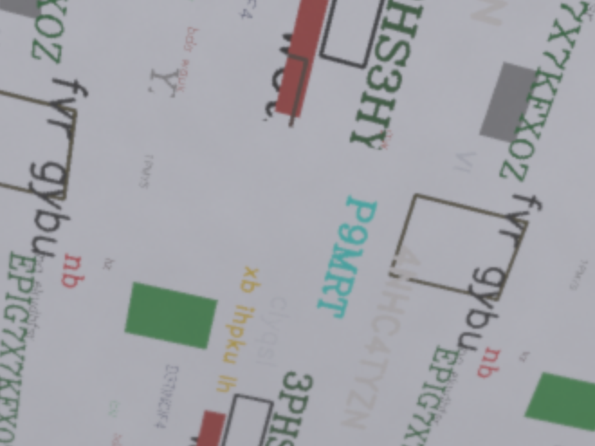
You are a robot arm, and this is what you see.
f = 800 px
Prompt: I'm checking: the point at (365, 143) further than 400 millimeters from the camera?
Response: no

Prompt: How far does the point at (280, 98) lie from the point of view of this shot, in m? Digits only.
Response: 0.175

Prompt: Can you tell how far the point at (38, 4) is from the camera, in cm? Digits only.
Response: 16.9

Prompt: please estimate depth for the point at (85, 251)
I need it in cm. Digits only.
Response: 18.8

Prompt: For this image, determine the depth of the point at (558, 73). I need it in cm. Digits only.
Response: 17.3

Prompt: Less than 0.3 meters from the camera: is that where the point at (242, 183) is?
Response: yes

